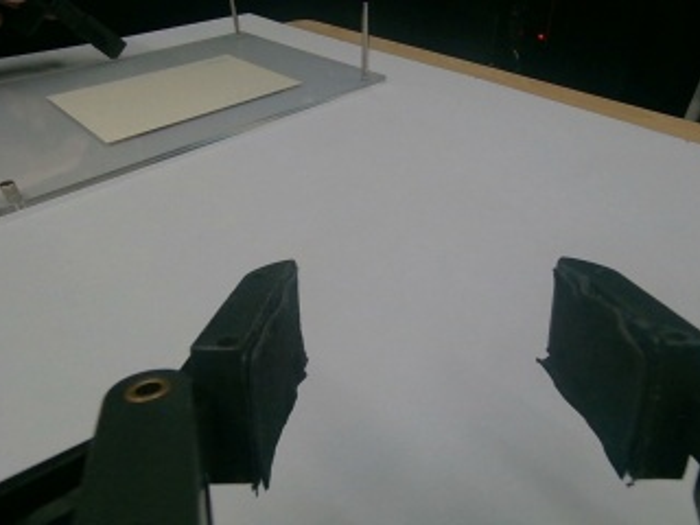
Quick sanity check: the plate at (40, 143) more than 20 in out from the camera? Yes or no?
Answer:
No
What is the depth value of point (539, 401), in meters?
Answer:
Somewhere near 0.180 m.
